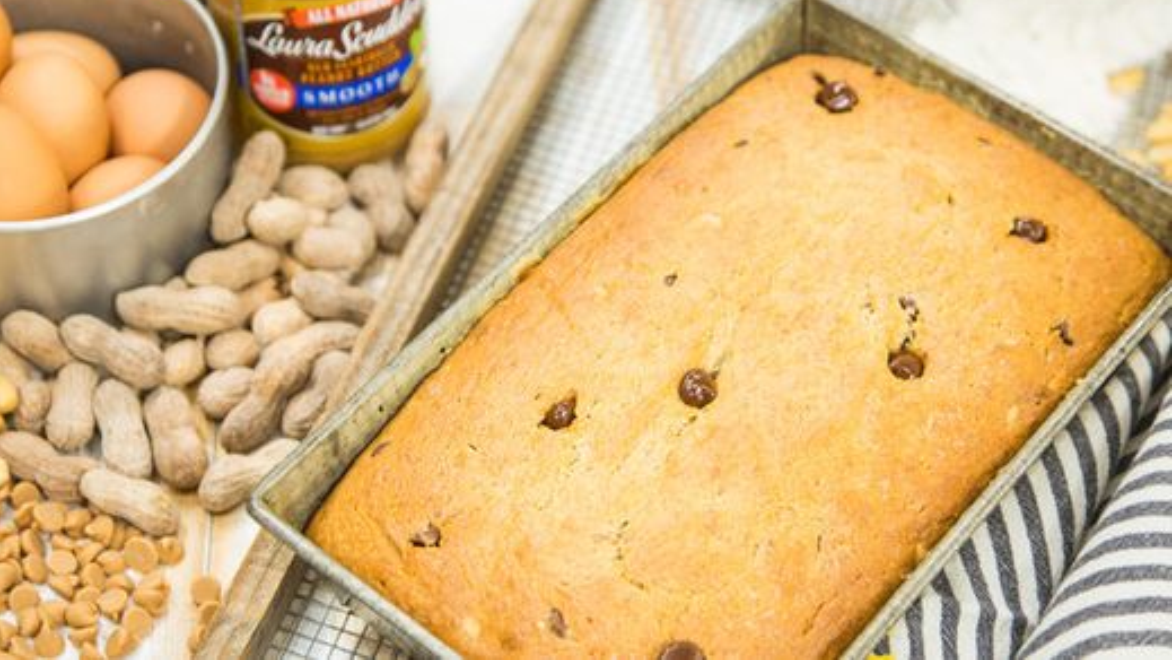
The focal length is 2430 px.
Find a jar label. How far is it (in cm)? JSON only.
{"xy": [337, 59], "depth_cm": 86.9}
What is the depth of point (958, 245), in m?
0.80
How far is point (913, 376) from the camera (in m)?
0.77
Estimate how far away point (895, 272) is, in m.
0.79
